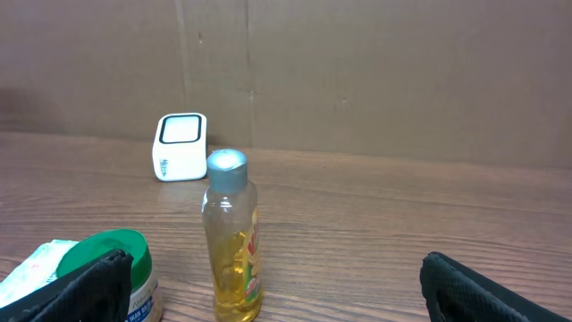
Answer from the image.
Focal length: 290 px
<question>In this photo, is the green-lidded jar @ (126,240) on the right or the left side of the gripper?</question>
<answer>left</answer>
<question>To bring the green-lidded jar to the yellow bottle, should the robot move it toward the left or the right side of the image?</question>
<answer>right</answer>
